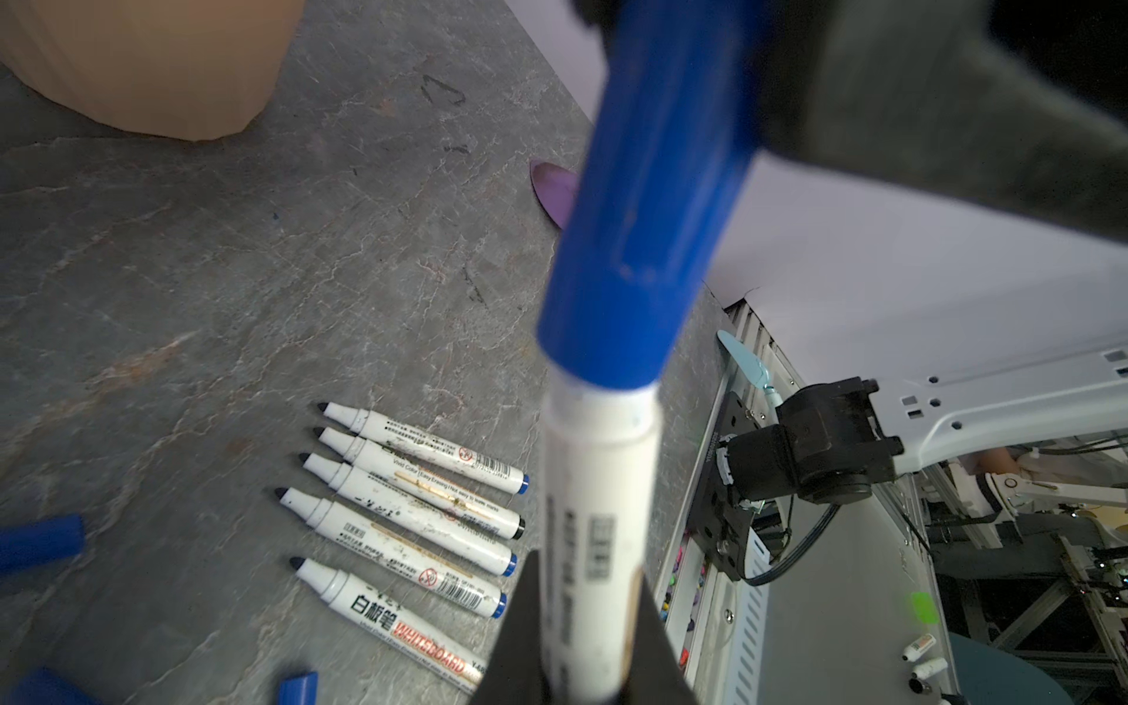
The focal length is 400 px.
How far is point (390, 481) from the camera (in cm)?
20.5
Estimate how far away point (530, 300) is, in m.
0.334
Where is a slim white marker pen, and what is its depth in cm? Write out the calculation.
Pixel: (393, 434)
Edge pixels: (318, 404), (527, 485)
Apparent size = sqrt((527 - 318)**2 + (485 - 404)**2) = 224 px
Actual size ~ 12.4 cm
Distance = focal length * actual size / apparent size = 400 * 12.4 / 224 = 22.1 cm
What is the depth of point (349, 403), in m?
0.216
